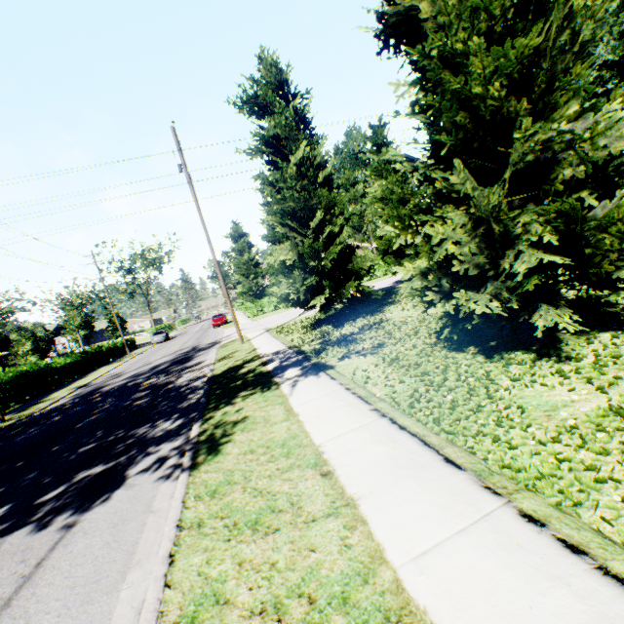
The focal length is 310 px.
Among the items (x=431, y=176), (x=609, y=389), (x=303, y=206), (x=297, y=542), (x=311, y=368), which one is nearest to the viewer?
(x=297, y=542)

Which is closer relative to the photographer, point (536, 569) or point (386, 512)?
point (536, 569)

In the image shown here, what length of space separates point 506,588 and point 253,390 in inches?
266

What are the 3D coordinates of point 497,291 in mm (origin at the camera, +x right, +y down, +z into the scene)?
(2781, -314, 4672)

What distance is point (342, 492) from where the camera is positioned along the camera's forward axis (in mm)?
3463

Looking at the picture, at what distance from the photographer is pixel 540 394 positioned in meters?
4.39

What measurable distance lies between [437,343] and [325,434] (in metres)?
4.22

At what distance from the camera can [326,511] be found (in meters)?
3.26

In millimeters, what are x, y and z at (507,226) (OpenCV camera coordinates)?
(3069, -1339, 4898)

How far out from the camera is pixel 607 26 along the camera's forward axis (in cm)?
3316

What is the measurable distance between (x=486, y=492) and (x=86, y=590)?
4.25 meters

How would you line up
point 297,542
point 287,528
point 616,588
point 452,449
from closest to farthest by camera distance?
point 616,588
point 297,542
point 287,528
point 452,449

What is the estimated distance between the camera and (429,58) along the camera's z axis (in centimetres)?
489

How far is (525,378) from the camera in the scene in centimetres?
493

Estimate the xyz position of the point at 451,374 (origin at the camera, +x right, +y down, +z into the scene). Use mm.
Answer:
(2575, 1157, 5742)

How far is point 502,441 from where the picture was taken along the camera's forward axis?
12.1ft

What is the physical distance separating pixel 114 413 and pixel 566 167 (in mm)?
13266

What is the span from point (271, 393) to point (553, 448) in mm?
5556

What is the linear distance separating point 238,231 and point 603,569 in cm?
4033

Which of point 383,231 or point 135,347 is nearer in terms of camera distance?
point 383,231

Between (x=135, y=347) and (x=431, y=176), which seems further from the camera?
(x=135, y=347)

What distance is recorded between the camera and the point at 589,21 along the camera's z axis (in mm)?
4273

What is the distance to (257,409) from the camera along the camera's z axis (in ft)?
22.0
